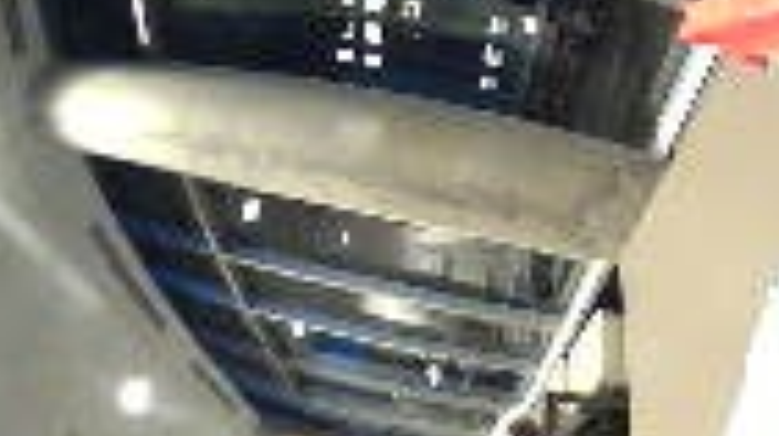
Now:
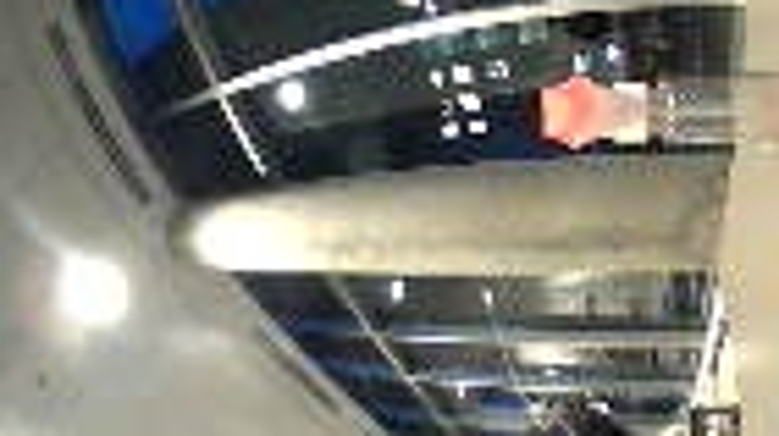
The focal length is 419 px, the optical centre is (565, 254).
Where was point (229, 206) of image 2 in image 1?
[101, 76]
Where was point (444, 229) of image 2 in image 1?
[328, 154]
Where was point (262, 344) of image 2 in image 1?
[98, 241]
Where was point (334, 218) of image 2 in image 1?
[210, 114]
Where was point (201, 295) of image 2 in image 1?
[48, 172]
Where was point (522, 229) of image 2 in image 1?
[412, 174]
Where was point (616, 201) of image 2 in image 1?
[520, 169]
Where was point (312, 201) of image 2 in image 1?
[191, 90]
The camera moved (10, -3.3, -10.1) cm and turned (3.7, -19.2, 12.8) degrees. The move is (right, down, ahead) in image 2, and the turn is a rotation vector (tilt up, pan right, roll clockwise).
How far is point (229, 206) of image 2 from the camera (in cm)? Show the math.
Same point in image 1: (101, 76)
Lens distortion: too large to triangulate
Estimated depth: about 228.7 cm
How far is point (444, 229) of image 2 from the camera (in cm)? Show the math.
Same point in image 1: (328, 154)
Lens distortion: too large to triangulate
Estimated depth: about 201.8 cm
